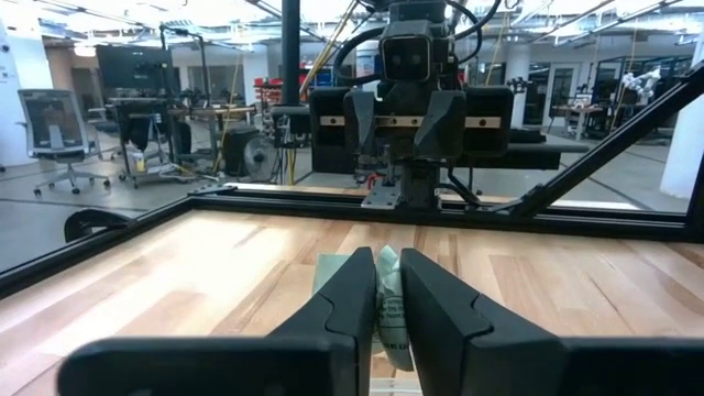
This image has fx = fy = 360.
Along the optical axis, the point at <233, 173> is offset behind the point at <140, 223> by 323 cm.
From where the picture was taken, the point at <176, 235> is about 48 cm away.
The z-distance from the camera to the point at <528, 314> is 32 cm.
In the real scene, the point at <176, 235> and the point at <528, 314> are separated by 43 cm, point to point.
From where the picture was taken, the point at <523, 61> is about 408 cm away.
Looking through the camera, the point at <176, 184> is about 375 cm away.
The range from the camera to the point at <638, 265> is 41 cm.
